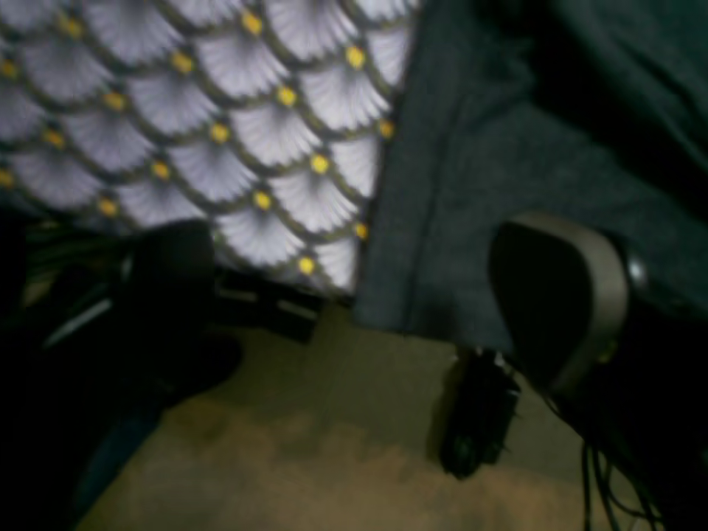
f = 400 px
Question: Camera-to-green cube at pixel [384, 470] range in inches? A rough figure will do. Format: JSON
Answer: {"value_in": null}

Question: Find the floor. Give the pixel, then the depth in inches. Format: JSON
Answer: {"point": [326, 442], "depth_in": 38}

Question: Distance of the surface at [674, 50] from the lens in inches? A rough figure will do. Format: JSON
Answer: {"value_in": 6}

